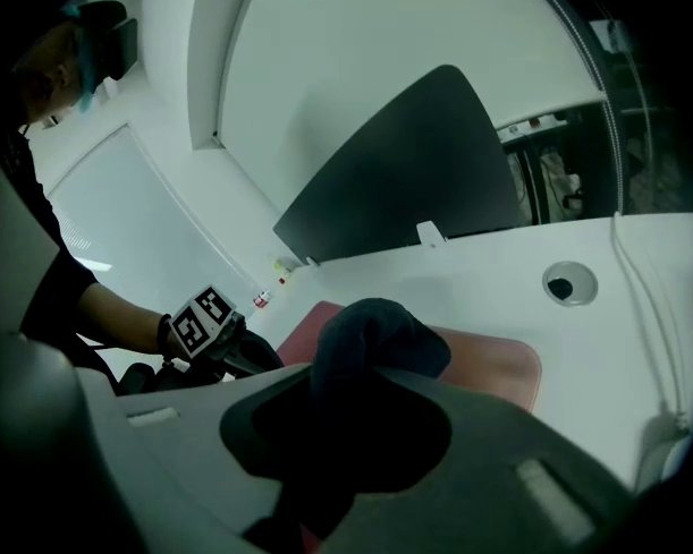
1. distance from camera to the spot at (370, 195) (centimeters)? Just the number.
31.7
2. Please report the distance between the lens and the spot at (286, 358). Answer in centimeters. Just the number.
35.0
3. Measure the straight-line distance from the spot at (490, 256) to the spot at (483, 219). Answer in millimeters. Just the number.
59
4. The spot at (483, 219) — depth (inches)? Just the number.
8.4
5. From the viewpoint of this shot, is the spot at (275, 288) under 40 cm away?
No
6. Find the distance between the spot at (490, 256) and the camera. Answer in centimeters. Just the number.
20.8
